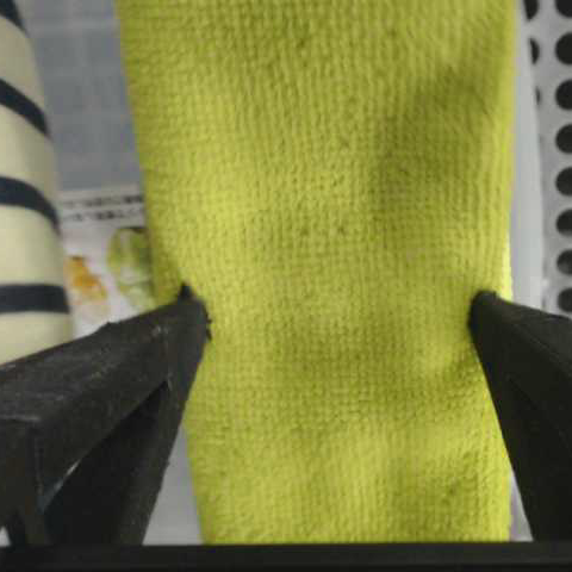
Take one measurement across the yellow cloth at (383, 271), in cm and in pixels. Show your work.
Physical size ≈ 7.4 cm
Edges: (155, 271), (509, 271)
Size in pixels = 509 − 155 = 354 px
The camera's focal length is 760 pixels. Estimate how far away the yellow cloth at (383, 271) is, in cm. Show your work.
Depth = focal length × physical size ÷ size in pixels = 760 × 7.4 ÷ 354 = 15.9 cm
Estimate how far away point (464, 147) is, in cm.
13.2
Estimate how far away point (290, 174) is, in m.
0.155
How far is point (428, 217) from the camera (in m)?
0.135
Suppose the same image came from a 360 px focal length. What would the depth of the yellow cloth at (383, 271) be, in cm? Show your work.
Depth = focal length × physical size ÷ size in pixels = 360 × 7.4 ÷ 354 = 7.5 cm
